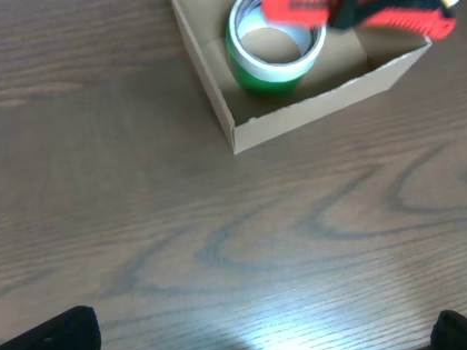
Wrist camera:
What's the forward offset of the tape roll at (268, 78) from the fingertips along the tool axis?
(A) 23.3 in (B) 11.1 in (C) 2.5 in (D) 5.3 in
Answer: (B)
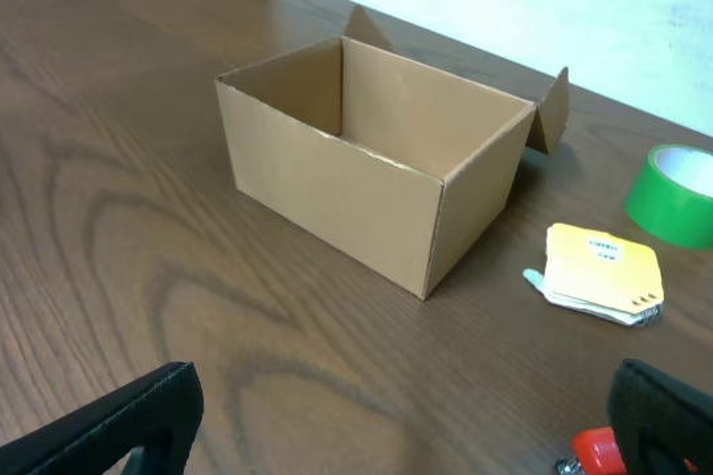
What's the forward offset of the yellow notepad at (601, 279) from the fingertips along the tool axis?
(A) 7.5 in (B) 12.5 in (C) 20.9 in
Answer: (A)
